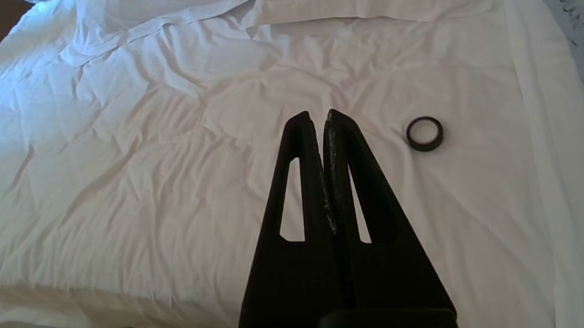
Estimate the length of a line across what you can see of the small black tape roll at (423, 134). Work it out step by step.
Actual size ~ 5.5 cm
Opposite edges: (406, 134), (443, 134)
Size in pixels = 443 - 406 = 37 px
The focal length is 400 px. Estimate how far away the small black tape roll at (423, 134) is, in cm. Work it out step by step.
Depth = focal length * actual size / size in pixels = 400 * 5.5 / 37 = 59.5 cm
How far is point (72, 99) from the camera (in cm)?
102.9
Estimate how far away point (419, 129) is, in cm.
62.1
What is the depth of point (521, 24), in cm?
63.1
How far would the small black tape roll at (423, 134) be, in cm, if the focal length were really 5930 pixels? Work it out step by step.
Depth = focal length * actual size / size in pixels = 5930 * 5.5 / 37 = 881.5 cm
